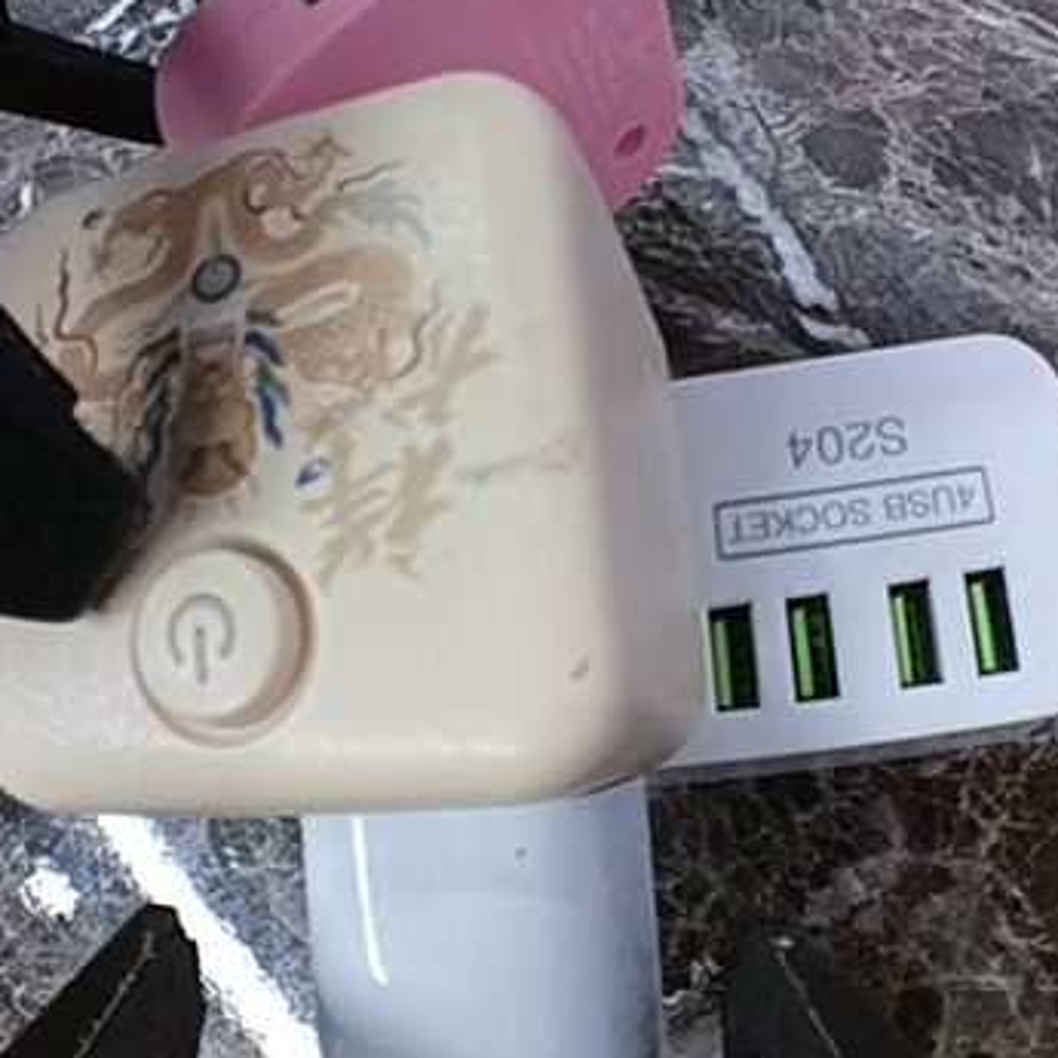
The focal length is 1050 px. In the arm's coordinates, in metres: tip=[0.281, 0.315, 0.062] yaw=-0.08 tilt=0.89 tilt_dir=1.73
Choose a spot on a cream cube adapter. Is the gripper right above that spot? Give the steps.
Cream cube adapter: pixel (357, 332)
Going straight down, the gripper lands at: (466, 963)
Offset right in the picture ≈ 0.004 m
Offset up in the picture ≈ 0.047 m
Picture right, in the arm's axes = (cos(yaw), sin(yaw)) = (cos(-0.08), sin(-0.08)) = (0.997, -0.080)
Picture up, in the arm's axes = (-sin(yaw), cos(yaw)) = (0.080, 0.997)
Move = offset right × picture right + offset up × picture up = 0.004 × (0.997, -0.080) + 0.047 × (0.080, 0.997) = (0.008, 0.047) m
Goal = tip + move = (0.281, 0.315) + (0.008, 0.047) = (0.289, 0.362) m
Distance to move = √(0.008² + 0.047²) = 0.048 m
Lined up (within 0.02 m)? 0.048 ≥ 0.02, so no
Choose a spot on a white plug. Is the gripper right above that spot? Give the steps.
White plug: pixel (890, 501)
Going straight down, the gripper lands at: (466, 963)
Offset right in the picture ≈ 0.047 m
Offset up in the picture ≈ 0.050 m
Picture right, in the arm's axes = (cos(yaw), sin(yaw)) = (cos(-0.08), sin(-0.08)) = (0.997, -0.080)
Picture up, in the arm's axes = (-sin(yaw), cos(yaw)) = (0.080, 0.997)
Move = offset right × picture right + offset up × picture up = 0.047 × (0.997, -0.080) + 0.050 × (0.080, 0.997) = (0.051, 0.046) m
Goal = tip + move = (0.281, 0.315) + (0.051, 0.046) = (0.332, 0.361) m
Distance to move = √(0.051² + 0.046²) = 0.069 m
Lined up (within 0.02 m)? 0.069 ≥ 0.02, so no
